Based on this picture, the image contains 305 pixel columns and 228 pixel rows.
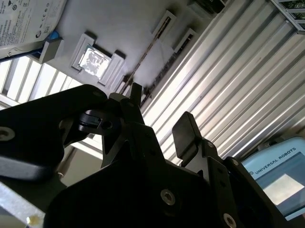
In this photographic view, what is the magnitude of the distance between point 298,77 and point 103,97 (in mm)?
329

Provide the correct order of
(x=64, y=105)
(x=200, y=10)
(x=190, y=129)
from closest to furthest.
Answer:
(x=64, y=105) < (x=190, y=129) < (x=200, y=10)

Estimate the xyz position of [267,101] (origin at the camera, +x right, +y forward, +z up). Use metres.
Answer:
(0.198, 0.320, 0.020)

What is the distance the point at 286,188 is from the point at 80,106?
1.457 ft

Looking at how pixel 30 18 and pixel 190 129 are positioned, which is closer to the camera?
pixel 190 129

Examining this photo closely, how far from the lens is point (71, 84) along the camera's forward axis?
0.999 feet

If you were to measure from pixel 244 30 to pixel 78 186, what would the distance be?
293mm

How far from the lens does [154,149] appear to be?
0.272 feet

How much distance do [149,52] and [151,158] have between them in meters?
0.225

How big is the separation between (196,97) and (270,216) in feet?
0.805

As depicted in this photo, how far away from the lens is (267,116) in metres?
0.334

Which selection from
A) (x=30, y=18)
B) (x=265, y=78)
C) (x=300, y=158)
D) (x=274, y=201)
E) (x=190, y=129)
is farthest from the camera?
(x=274, y=201)

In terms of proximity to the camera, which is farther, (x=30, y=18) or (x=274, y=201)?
(x=274, y=201)

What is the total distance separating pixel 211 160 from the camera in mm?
99

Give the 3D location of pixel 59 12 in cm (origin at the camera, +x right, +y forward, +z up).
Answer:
(-11.7, 23.5, 12.8)

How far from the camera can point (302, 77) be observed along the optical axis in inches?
11.76

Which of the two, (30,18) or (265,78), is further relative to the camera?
(265,78)

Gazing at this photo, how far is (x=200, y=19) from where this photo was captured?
0.254m

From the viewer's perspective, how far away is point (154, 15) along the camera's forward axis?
250 millimetres

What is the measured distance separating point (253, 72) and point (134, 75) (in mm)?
188

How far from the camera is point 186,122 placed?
0.489 ft

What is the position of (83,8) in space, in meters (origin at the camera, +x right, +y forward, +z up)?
(-0.090, 0.245, 0.139)

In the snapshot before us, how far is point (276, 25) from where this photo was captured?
26.2 cm
